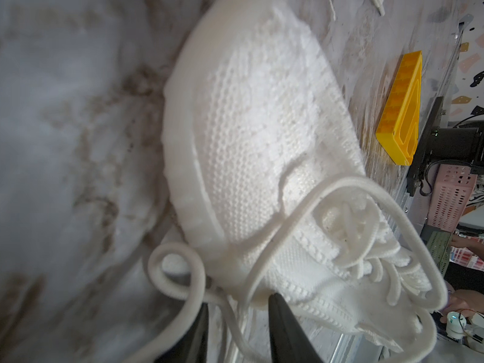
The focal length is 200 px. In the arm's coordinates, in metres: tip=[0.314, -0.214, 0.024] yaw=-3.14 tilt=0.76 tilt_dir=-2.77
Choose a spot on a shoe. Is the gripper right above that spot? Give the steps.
Shoe: at (273, 194)
Spot straight below the gripper: (237, 302)
Offset right in the picture ≈ 0.001 m
Offset up in the picture ≈ 0.053 m
Picture right, in the arm's axes = (cos(yaw), sin(yaw)) = (cos(-3.14), sin(-3.14)) = (-1.000, -0.002)
Picture up, in the arm's axes = (-sin(yaw), cos(yaw)) = (0.002, -1.000)
Move = offset right × picture right + offset up × picture up = 0.001 × (-1.000, -0.002) + 0.053 × (0.002, -1.000) = (-0.001, -0.053) m
New position = tip + move = (0.314, -0.214) + (-0.001, -0.053) = (0.313, -0.267) m
Distance to move = √((-0.001)² + (-0.053)²) = 0.053 m
Lined up (within 0.02 m)? 0.053 ≥ 0.02, so no
